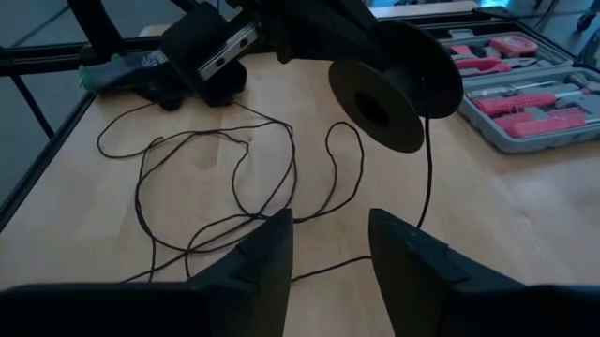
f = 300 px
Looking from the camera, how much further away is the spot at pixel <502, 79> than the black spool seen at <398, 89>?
25.2cm
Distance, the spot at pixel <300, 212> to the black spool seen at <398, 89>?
17.1cm
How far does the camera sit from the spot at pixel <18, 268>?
26.8cm
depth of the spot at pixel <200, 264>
26.2cm
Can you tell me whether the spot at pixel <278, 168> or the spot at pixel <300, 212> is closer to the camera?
The spot at pixel <300, 212>
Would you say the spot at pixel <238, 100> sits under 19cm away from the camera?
No
